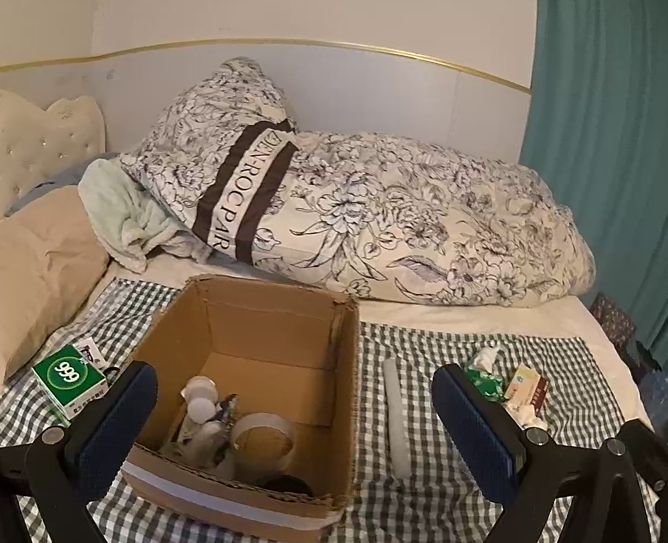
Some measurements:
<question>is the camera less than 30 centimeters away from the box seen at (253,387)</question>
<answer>No</answer>
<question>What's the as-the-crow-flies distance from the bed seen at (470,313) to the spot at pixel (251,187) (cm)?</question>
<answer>53.2 centimeters</answer>
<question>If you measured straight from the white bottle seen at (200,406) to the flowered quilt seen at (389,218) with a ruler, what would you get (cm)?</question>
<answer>50.5 centimeters</answer>
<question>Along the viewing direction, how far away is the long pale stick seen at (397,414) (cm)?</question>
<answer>44.7 centimeters</answer>
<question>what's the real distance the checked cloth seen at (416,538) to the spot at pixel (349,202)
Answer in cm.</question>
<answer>58.9 centimeters</answer>
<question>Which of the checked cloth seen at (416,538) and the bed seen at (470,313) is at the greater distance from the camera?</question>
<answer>The bed</answer>
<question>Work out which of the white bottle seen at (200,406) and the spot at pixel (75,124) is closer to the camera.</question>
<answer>The white bottle seen at (200,406)</answer>
